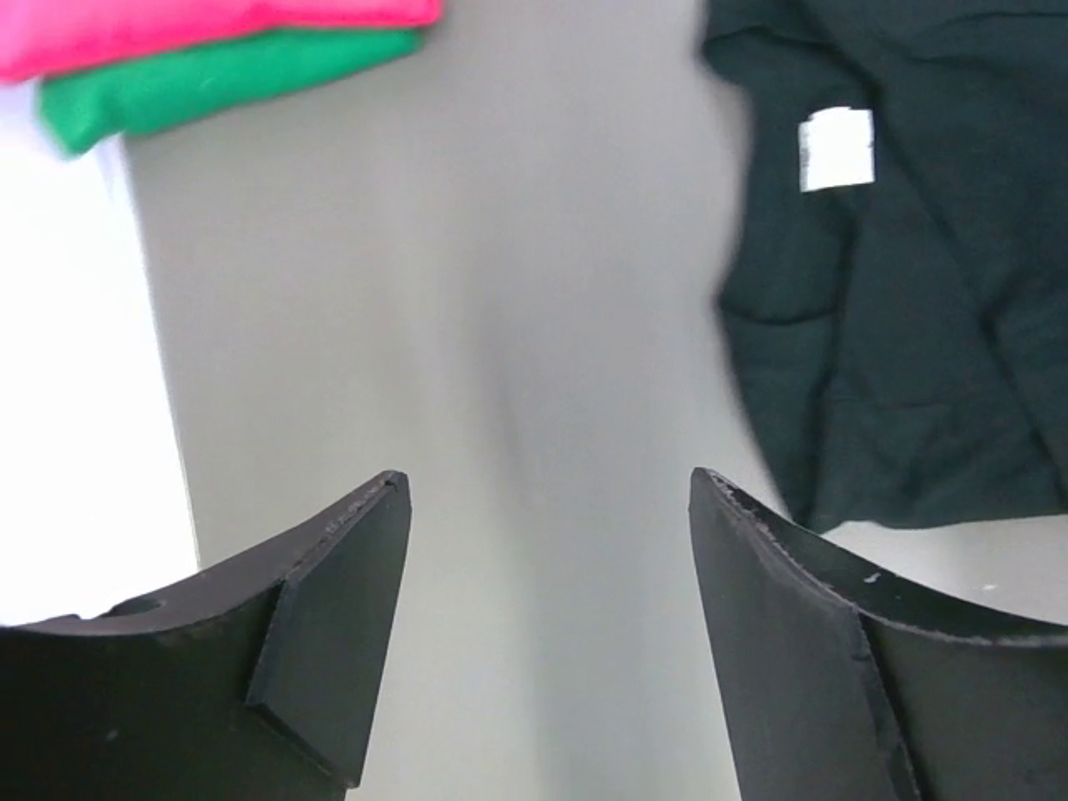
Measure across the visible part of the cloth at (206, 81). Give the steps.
Real size ~ 20.0 cm
Edge pixels: (44, 121), (413, 31)
Size in the image = sqrt((413 - 44)**2 + (121 - 31)**2) = 380 px
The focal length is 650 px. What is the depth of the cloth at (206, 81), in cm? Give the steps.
Distance from the camera = focal length * real size / size in the image = 650 * 20.0 / 380 = 34.2 cm
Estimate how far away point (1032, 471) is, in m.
0.28
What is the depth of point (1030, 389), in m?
0.27
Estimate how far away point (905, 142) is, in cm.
28.0
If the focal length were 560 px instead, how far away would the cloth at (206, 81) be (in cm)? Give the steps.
Distance from the camera = focal length * real size / size in the image = 560 * 20.0 / 380 = 29.5 cm
